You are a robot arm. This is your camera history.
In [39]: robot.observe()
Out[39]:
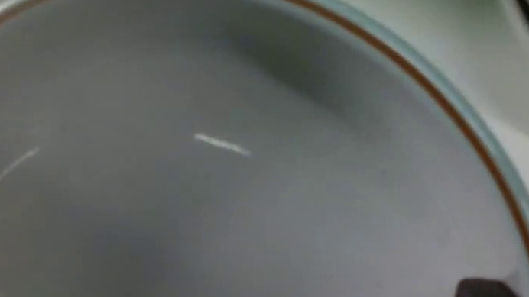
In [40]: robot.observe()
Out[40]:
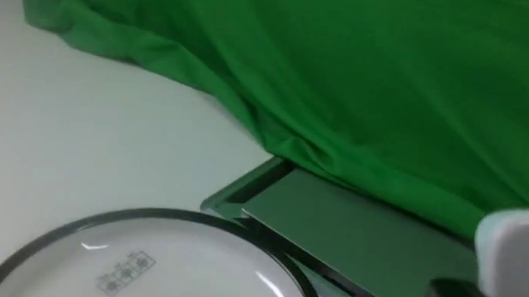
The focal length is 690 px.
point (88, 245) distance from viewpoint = 41.6 cm
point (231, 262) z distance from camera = 41.8 cm
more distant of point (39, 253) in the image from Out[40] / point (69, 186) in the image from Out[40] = point (69, 186) in the image from Out[40]
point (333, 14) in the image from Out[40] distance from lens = 49.3 cm
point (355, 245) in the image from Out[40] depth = 45.4 cm
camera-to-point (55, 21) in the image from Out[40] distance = 65.5 cm
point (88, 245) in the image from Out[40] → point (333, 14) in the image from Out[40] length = 23.1 cm
